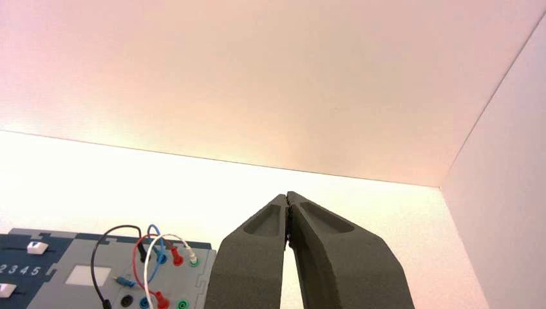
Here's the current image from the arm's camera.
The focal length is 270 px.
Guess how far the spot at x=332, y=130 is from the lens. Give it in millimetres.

550 millimetres

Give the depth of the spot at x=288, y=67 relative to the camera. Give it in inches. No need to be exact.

19 inches

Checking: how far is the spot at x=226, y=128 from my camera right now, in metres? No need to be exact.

0.59 metres

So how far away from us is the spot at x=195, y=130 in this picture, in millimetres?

606 millimetres

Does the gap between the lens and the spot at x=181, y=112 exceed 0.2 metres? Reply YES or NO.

YES

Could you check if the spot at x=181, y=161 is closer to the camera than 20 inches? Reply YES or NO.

NO

